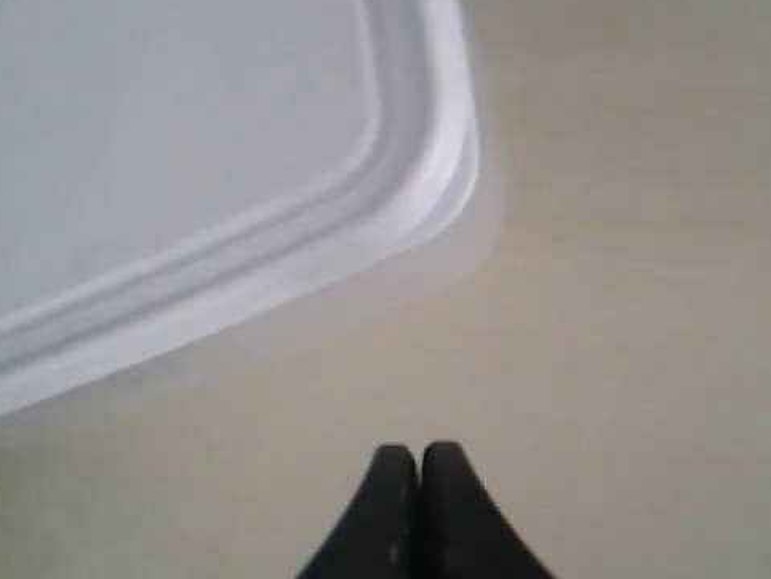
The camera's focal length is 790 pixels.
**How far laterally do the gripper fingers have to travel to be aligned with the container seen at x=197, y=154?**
6.4 centimeters to the left

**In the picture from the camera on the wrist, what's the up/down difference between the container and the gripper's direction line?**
2.8 centimeters up

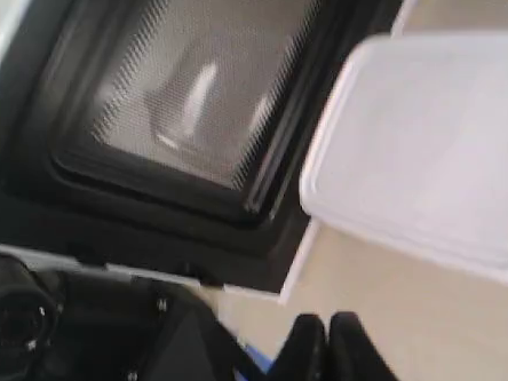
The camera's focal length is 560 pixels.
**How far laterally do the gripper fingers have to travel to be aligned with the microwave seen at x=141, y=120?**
11.5 centimeters to the left

